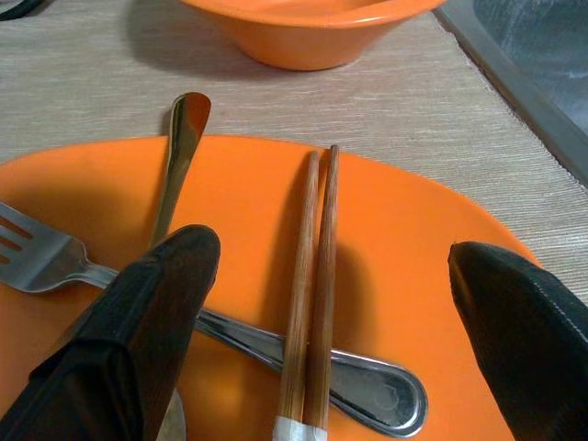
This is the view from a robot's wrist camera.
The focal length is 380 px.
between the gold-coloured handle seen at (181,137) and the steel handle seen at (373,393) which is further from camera the gold-coloured handle
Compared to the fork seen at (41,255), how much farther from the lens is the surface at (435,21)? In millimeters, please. Roughly 148 millimetres farther from the camera.
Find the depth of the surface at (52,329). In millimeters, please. Approximately 131 millimetres.
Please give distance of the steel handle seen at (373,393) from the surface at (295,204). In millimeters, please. Approximately 82 millimetres.
